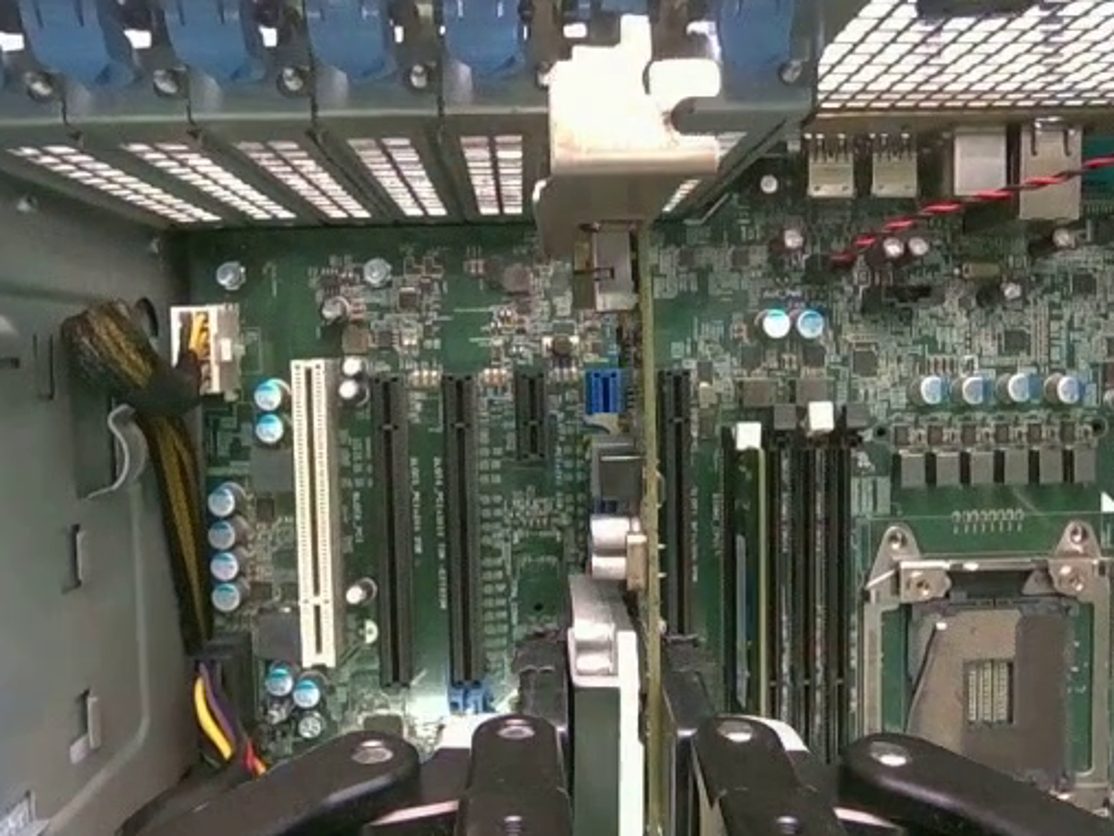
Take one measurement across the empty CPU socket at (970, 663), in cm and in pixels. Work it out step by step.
True span ≈ 7.1 cm
Opposite edges: (882, 663), (1110, 663)
Span in the image = 1110 - 882 = 228 px
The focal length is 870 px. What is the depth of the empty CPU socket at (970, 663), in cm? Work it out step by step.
Distance from the camera = focal length × true span / span in the image = 870 × 7.1 / 228 = 27.1 cm
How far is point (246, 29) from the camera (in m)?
0.128
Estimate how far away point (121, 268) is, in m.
0.217
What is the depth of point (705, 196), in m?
0.220
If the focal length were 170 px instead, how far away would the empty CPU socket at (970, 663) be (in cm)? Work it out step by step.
Distance from the camera = focal length × true span / span in the image = 170 × 7.1 / 228 = 5.3 cm
